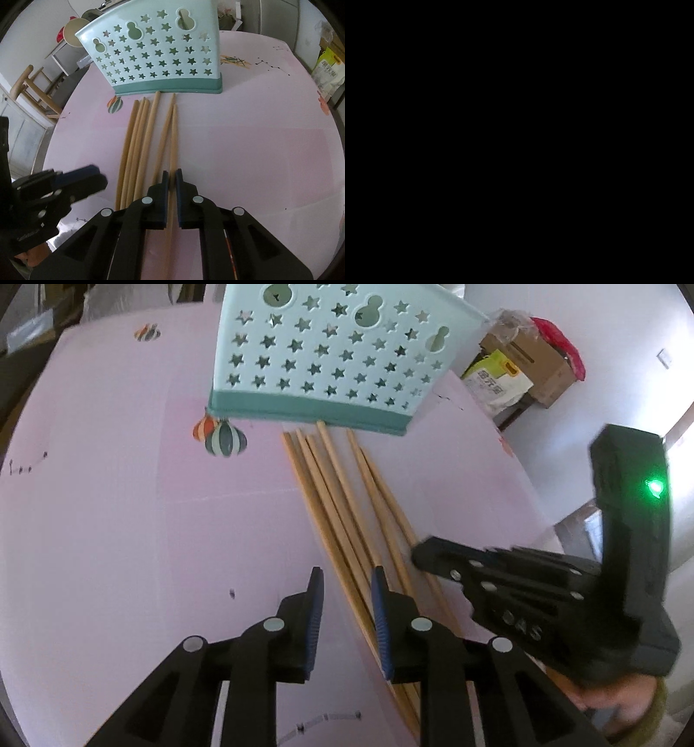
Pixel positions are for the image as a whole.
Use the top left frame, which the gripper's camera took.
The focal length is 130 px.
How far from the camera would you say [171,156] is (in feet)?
0.467

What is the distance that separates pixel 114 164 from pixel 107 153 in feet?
0.077

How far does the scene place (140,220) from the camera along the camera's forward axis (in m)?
0.062

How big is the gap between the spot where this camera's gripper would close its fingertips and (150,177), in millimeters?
25

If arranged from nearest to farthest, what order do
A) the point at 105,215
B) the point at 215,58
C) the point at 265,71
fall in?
the point at 105,215 < the point at 215,58 < the point at 265,71

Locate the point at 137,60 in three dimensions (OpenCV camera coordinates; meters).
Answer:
(-0.045, -0.110, 0.150)

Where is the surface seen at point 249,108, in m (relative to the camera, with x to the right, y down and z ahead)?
(0.102, -0.044, 0.147)

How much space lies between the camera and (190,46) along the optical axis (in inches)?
4.67

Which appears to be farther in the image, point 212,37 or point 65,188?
point 212,37

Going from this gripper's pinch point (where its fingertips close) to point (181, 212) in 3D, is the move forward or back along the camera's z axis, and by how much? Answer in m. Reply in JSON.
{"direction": "back", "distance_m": 0.057}

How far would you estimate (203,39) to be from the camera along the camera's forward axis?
106mm

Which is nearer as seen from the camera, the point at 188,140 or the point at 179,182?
the point at 179,182

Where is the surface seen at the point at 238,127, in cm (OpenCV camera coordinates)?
(7.8, -1.7, 14.0)

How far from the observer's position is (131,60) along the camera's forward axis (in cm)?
14.9

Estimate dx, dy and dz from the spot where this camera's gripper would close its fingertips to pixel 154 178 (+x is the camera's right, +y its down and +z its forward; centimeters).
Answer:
(-1.8, 0.1, 0.6)

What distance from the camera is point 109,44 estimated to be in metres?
0.126

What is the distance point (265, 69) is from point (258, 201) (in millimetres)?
224

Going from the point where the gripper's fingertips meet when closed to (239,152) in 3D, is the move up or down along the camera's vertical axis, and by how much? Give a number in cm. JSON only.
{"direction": "up", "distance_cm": 2.6}

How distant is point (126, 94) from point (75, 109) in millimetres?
161

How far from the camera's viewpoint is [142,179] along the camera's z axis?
0.139 meters

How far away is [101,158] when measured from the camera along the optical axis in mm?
167

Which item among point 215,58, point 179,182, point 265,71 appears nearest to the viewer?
point 179,182

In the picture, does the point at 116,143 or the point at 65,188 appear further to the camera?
the point at 116,143

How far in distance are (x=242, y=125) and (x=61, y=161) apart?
30.7 centimetres

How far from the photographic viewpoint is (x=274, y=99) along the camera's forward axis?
0.466 feet

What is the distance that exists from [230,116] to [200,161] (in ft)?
0.220

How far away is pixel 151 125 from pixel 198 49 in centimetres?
11.1
